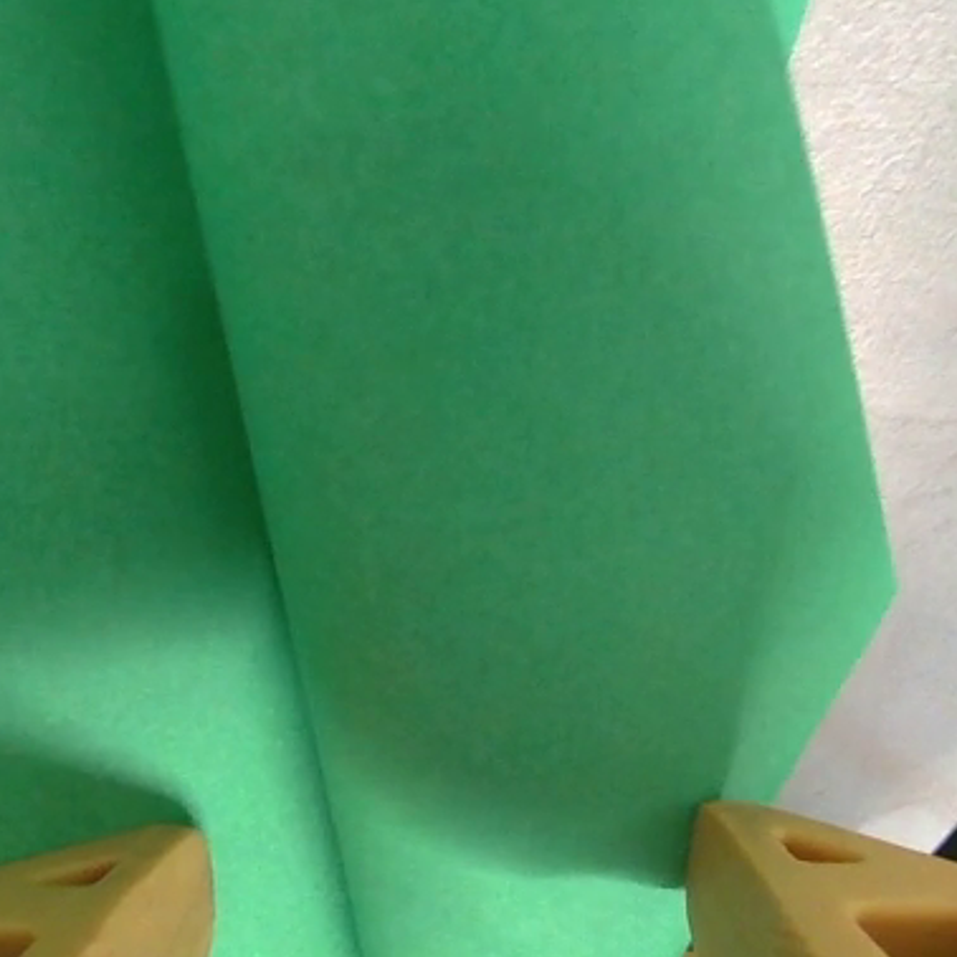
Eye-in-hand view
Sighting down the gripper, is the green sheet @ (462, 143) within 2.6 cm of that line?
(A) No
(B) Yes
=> A
